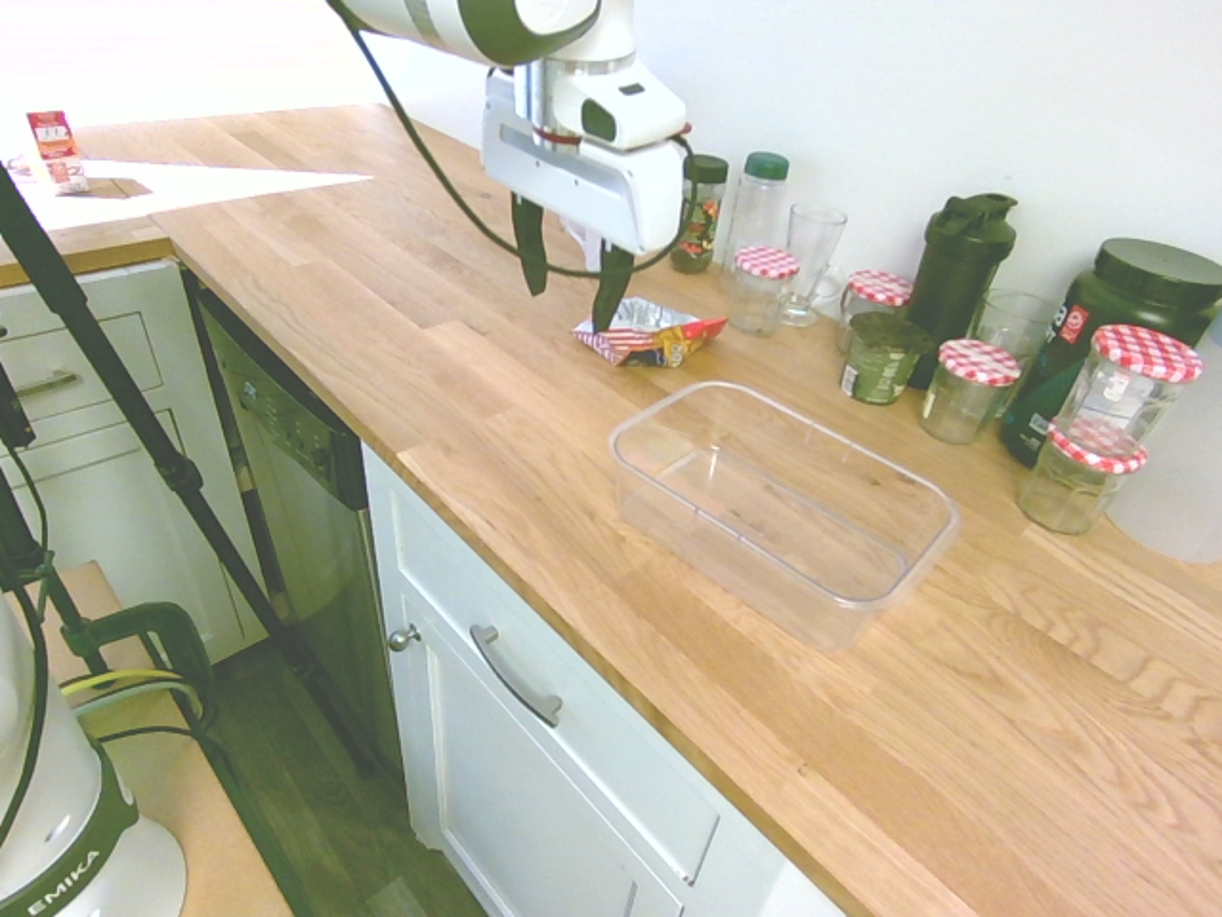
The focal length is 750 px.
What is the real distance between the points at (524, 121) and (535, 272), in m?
0.14
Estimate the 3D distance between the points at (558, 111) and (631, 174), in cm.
6.7
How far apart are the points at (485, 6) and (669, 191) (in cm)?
17.9
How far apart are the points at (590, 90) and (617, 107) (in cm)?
2.3
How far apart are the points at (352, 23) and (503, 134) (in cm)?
14.7
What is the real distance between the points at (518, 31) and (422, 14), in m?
0.06
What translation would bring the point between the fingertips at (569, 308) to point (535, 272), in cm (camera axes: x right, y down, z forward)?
-3.1, -3.3, 0.1
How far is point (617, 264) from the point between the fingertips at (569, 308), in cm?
9.4
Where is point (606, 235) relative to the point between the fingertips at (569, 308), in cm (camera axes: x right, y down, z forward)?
3.4, -3.5, -10.3
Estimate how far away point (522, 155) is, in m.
0.60
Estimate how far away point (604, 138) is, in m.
0.51
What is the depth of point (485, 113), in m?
0.61
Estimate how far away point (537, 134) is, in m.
0.56
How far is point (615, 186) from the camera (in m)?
0.55
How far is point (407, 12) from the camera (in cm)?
43.9
